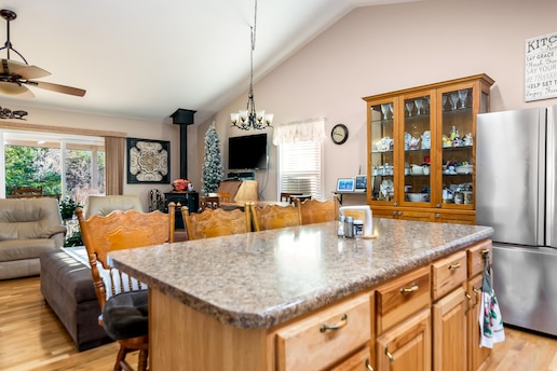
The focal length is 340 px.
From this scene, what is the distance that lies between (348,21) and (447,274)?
4.12 meters

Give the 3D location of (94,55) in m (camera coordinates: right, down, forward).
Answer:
(-2.44, -1.72, 4.48)

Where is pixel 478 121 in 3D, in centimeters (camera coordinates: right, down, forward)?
(173, -56, 308)

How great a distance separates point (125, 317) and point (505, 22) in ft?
13.6

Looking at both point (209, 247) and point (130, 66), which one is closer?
point (209, 247)

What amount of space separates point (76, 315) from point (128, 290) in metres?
0.92

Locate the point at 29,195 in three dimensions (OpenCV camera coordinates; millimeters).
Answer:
(-4252, 176, 5701)

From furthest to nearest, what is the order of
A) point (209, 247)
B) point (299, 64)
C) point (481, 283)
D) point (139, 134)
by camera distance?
point (139, 134), point (299, 64), point (481, 283), point (209, 247)

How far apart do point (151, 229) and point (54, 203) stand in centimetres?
414

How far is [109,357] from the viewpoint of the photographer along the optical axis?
2365mm

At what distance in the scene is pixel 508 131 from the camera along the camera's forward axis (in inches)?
115

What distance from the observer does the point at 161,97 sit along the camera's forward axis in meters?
6.05

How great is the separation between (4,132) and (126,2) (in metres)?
3.38

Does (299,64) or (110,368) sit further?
(299,64)

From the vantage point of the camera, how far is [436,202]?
3464 millimetres

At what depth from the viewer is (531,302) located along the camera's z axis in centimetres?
282

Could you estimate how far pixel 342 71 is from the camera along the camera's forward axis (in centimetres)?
480

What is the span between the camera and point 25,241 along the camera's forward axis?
14.0 feet

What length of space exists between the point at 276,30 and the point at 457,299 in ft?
13.9

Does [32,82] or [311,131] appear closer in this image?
[32,82]

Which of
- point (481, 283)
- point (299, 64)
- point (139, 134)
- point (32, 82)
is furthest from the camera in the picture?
point (139, 134)

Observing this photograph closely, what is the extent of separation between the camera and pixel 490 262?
208 cm

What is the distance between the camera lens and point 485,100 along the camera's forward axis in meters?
3.43
